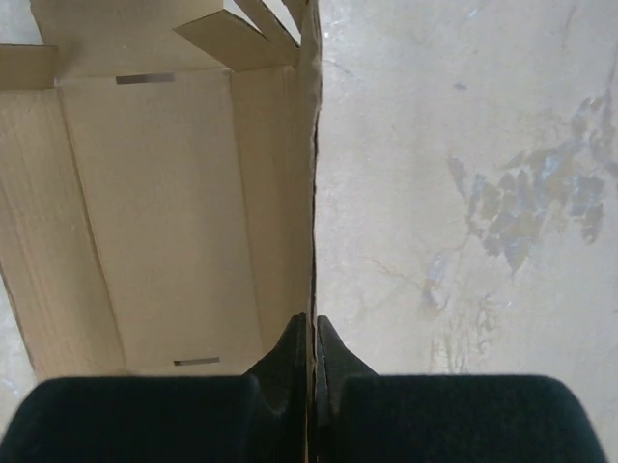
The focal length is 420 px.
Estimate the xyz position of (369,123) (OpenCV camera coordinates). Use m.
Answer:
(0.043, -0.076, 0.297)

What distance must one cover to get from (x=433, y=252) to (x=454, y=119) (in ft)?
0.337

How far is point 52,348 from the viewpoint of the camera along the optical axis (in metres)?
0.260

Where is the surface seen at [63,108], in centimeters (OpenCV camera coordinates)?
(-14.3, -7.1, 24.5)

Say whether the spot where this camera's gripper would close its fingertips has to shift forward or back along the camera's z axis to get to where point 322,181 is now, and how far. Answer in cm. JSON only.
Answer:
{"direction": "forward", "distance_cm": 14.6}

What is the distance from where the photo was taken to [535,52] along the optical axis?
12.88 inches

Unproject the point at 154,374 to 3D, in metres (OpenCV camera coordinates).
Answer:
(-0.104, 0.097, 0.283)

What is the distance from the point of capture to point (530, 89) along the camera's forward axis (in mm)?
330

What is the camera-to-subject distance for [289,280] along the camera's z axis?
0.973ft

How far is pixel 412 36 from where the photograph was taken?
29.7 cm

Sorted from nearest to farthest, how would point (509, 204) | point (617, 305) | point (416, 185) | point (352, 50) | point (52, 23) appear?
point (52, 23)
point (352, 50)
point (416, 185)
point (509, 204)
point (617, 305)

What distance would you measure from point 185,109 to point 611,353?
444 mm

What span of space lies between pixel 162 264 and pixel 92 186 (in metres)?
0.063

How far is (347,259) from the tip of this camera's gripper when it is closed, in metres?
0.162

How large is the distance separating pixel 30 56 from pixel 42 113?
0.030 meters

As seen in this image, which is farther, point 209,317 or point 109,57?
point 209,317

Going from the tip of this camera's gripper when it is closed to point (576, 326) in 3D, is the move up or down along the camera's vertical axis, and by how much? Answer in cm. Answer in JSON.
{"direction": "down", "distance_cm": 6.0}

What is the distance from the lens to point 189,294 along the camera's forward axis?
0.924 feet

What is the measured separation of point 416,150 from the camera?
311 millimetres

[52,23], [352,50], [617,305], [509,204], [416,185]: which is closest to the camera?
[52,23]

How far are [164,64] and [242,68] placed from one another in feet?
0.151

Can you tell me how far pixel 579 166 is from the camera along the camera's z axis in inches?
14.01

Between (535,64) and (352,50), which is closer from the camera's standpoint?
(352,50)

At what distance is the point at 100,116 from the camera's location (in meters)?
0.249

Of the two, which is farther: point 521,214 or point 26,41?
point 521,214

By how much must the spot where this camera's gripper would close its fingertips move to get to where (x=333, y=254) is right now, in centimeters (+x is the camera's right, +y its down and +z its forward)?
(1.7, -1.2, 15.6)
